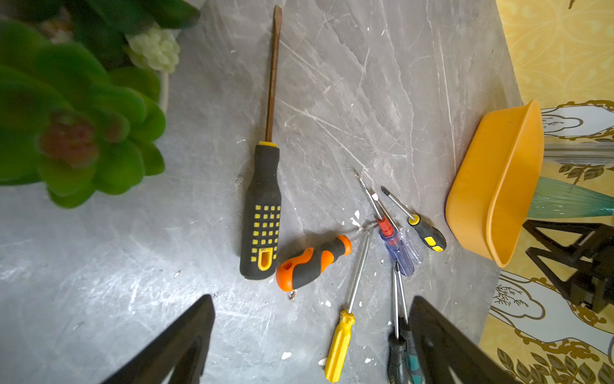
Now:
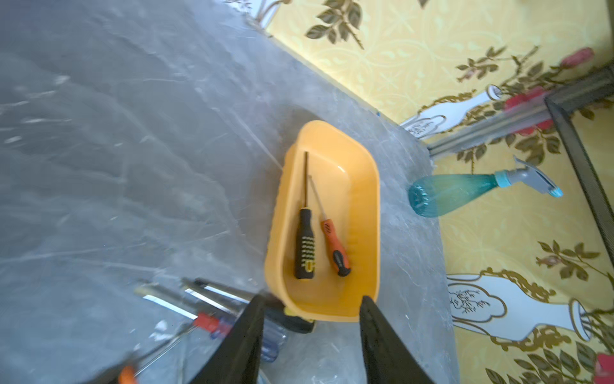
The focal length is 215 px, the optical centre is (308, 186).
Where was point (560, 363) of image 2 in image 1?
[577, 371]
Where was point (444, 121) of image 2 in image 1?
[577, 126]
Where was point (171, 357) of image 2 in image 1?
[358, 242]
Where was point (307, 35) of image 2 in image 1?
out of view
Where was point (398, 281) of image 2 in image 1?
[476, 257]
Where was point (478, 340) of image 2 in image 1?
[501, 327]
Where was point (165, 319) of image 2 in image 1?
[359, 210]
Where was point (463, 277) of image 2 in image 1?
[511, 276]
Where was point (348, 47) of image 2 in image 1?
out of view
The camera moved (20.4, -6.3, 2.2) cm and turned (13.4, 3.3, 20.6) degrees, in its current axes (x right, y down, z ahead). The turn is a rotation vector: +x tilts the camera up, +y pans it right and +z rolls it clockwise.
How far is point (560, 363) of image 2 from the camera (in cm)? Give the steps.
Match in image 1: (577, 371)
Lens distortion: small, but non-square pixels can throw off triangulation
Estimated depth ≈ 41.9 cm
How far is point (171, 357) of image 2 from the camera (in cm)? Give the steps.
Match in image 1: (358, 242)
Lens distortion: small, but non-square pixels can throw off triangulation
Estimated depth ≈ 20.9 cm
